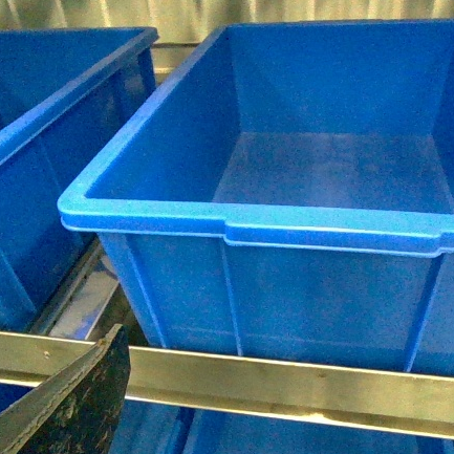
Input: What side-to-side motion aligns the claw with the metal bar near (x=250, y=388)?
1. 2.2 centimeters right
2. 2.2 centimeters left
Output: 2.
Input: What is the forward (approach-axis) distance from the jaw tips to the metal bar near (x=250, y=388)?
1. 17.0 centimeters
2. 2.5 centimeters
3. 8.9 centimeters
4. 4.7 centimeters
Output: 1.
